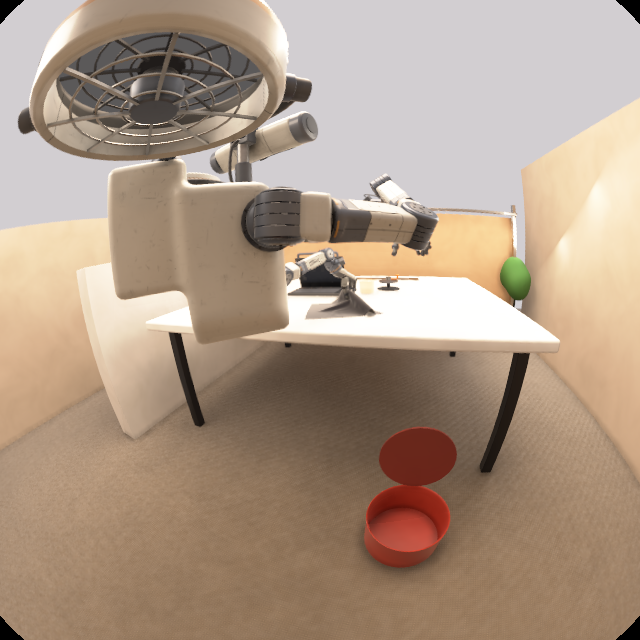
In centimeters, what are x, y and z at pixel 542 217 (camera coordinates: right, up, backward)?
(220.8, 101.7, -180.5)

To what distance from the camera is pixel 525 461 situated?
93.5 cm

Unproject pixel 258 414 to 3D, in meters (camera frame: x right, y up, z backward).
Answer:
(-0.410, -0.630, -1.642)

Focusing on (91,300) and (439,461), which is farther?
(91,300)

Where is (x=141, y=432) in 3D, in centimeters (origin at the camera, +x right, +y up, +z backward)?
(-117.7, -74.2, -134.3)

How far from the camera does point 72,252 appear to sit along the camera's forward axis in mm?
1520

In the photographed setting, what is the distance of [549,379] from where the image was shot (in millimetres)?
1587

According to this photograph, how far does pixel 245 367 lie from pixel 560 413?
2628mm

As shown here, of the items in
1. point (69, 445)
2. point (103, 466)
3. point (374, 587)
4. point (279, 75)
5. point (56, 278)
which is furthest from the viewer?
point (56, 278)

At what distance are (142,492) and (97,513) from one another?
0.969 ft

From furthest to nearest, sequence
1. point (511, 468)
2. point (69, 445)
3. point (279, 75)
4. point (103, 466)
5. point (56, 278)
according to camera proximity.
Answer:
point (56, 278), point (69, 445), point (103, 466), point (511, 468), point (279, 75)

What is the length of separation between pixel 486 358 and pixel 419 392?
959 millimetres

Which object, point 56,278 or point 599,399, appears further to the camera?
point 56,278

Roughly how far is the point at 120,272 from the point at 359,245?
8.068 ft

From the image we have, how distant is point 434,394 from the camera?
5.626 feet

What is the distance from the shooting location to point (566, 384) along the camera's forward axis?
1.443 meters

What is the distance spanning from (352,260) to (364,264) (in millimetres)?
132

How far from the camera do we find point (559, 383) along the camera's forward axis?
4.903 feet

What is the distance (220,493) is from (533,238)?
3.414 meters

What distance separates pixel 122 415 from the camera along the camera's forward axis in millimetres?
1247

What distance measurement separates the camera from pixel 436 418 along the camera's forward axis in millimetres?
1453

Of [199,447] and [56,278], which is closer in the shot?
[199,447]

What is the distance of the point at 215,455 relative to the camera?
1.247 metres
